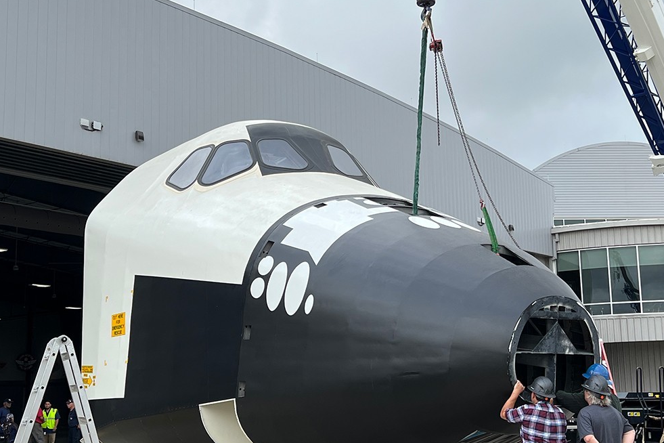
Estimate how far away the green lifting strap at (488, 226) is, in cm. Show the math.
Edge pixels: (481, 200), (496, 253)
Actual size ~ 41.9 cm
Size in the image = sqrt((496 - 481)**2 + (253 - 200)**2) = 55 px
Focal length ~ 800 px
Distance from the camera = focal length * actual size / size in the image = 800 * 41.9 / 55 = 609.5 cm
